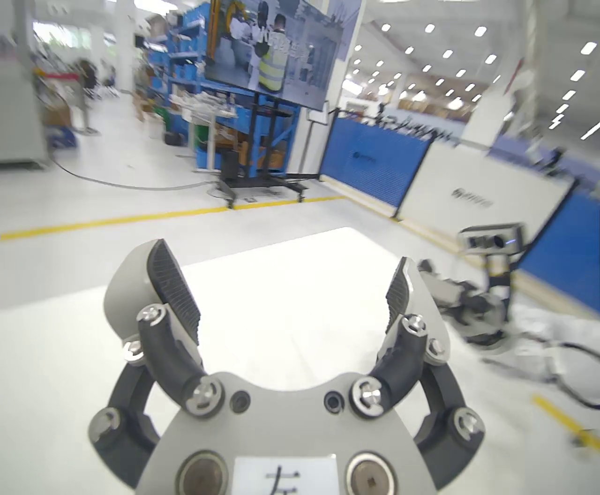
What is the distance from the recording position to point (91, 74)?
464.9 centimetres

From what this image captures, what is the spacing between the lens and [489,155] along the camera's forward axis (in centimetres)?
230.8

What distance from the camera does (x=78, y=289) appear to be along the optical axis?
3.689ft

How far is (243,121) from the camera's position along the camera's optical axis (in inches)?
108.06

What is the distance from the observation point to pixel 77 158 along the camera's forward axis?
2443 mm

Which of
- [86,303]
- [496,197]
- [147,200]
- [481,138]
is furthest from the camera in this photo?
[481,138]

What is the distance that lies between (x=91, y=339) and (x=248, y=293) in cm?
23.4

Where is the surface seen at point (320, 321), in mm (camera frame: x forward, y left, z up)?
(412, -53, -134)

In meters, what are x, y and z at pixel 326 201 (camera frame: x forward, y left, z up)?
(3.074, -0.479, 0.641)

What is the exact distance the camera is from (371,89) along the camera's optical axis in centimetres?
615.8

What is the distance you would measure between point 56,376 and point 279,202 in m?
2.52

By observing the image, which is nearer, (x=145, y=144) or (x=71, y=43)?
(x=145, y=144)

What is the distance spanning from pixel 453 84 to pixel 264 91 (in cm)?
633.7

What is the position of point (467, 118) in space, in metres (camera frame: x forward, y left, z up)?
(5.481, -4.545, 3.350)

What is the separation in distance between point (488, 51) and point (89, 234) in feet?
27.07

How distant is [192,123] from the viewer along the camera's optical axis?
3.19m

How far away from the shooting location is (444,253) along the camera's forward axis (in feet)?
8.42

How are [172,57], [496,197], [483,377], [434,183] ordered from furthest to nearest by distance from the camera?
[172,57]
[434,183]
[496,197]
[483,377]

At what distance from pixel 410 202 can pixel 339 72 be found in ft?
6.52

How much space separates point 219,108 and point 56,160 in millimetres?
1906

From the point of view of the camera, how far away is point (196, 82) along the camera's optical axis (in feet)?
12.14

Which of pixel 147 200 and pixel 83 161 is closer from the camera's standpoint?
pixel 147 200

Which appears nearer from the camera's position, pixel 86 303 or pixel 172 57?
pixel 86 303
